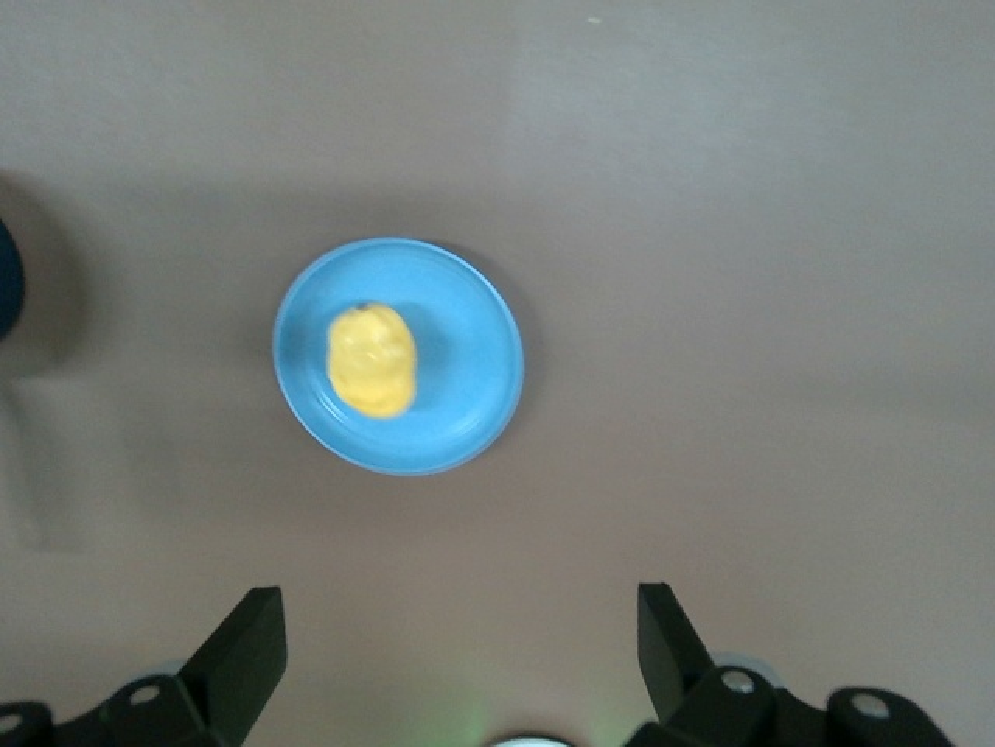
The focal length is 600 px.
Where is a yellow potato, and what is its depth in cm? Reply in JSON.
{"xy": [370, 343], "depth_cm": 44.0}
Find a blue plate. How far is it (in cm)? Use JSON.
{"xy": [460, 322], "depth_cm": 47.9}
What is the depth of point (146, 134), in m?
0.446
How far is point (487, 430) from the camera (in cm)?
49.7
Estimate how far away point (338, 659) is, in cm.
61.9
